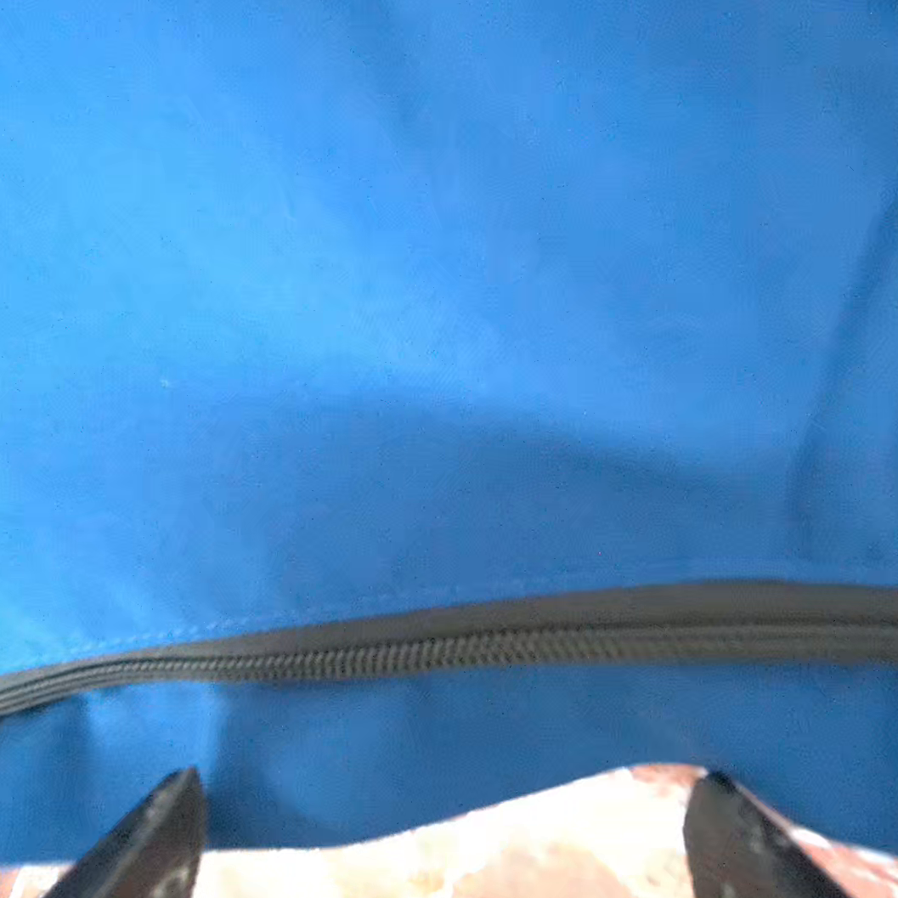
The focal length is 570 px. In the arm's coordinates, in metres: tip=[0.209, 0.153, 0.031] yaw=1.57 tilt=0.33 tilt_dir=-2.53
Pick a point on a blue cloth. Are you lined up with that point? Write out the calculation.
Blue cloth: at (212, 299)
Spot straight below the gripper: (440, 767)
Offset right in the image ≈ -0.035 m
Offset up in the image ≈ 0.075 m
Image right, in the arm's axes = (cos(yaw), sin(yaw)) = (cos(1.57), sin(1.57)) = (0.001, 1.000)
Image up, in the arm's axes = (-sin(yaw), cos(yaw)) = (-1.000, 0.001)
Move = offset right × image right + offset up × image up = -0.035 × (0.001, 1.000) + 0.075 × (-1.000, 0.001) = (-0.075, -0.035) m
New position = tip + move = (0.209, 0.153) + (-0.075, -0.035) = (0.134, 0.118) m
Distance to move = √((-0.075)² + (-0.035)²) = 0.083 m
Lined up (within 0.02 m)? 0.083 ≥ 0.02, so no
